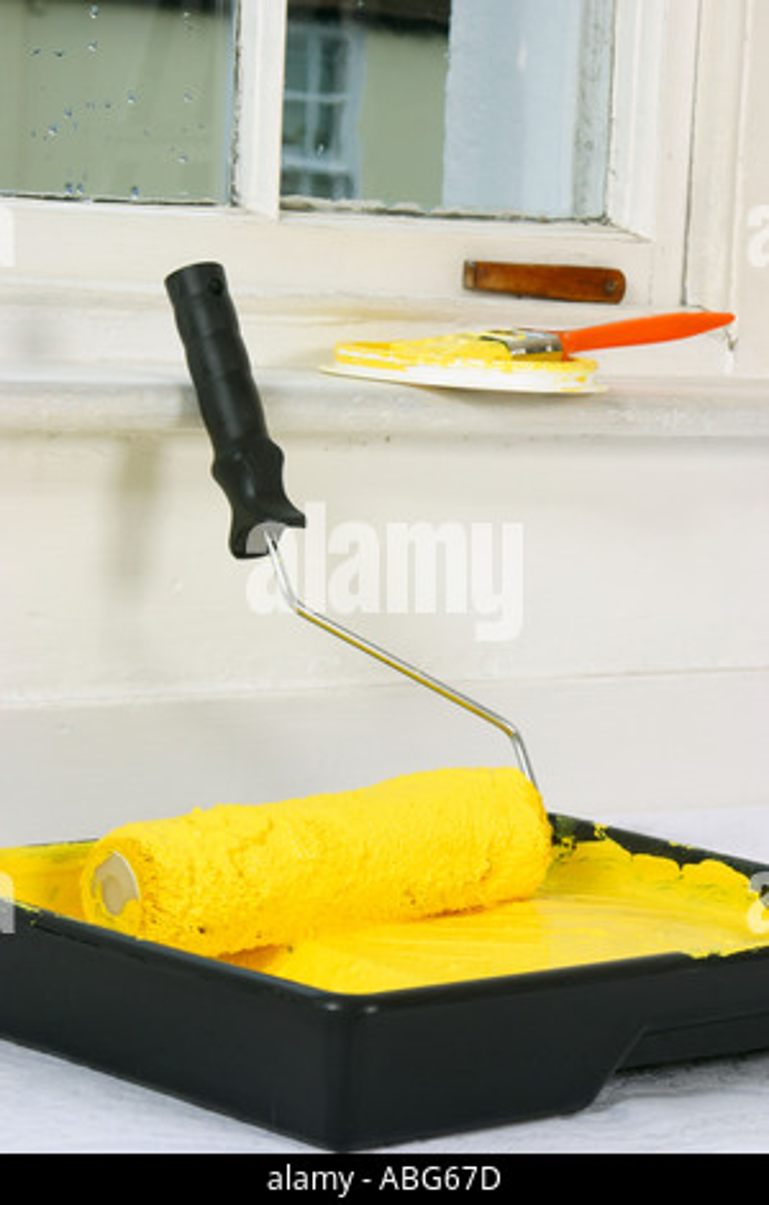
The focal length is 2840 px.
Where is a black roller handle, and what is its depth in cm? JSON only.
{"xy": [231, 408], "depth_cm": 142.4}
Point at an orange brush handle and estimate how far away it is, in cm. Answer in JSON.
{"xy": [642, 332], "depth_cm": 156.4}
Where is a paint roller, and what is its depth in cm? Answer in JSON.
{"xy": [308, 834], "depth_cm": 131.5}
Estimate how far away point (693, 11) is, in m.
1.729
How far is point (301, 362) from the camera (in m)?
1.651
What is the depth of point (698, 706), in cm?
173.9
